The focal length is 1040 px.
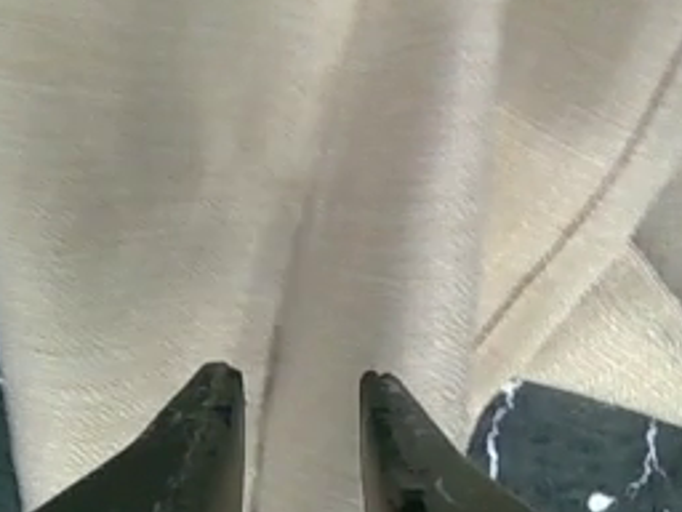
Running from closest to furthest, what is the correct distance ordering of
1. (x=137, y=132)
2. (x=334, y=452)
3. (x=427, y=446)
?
(x=427, y=446), (x=137, y=132), (x=334, y=452)

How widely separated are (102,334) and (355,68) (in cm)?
5.5

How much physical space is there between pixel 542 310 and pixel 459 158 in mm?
46

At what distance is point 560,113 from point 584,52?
0.010 meters

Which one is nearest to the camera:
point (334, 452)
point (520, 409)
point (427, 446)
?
point (427, 446)

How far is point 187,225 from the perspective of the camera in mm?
156

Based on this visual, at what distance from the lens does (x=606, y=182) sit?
0.567 feet

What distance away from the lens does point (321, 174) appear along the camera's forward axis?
0.525ft

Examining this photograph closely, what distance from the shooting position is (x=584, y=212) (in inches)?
6.92

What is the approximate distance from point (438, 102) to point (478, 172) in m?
0.012

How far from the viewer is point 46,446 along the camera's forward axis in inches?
6.47

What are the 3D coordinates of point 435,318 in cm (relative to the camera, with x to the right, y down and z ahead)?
(1.4, 1.0, 15.9)

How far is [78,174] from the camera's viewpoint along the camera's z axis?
0.480ft

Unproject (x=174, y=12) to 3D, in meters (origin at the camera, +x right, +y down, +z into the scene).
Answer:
(-0.023, -0.033, 0.142)

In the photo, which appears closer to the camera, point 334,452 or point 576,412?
point 334,452

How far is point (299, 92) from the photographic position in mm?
154

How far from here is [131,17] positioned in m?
0.140

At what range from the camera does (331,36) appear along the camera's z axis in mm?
152

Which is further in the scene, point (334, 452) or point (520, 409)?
point (520, 409)

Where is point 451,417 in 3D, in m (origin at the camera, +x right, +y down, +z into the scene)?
(0.018, 0.026, 0.166)

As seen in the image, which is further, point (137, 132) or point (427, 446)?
point (137, 132)

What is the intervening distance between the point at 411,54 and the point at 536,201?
0.038 metres

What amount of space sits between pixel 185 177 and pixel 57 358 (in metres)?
0.034
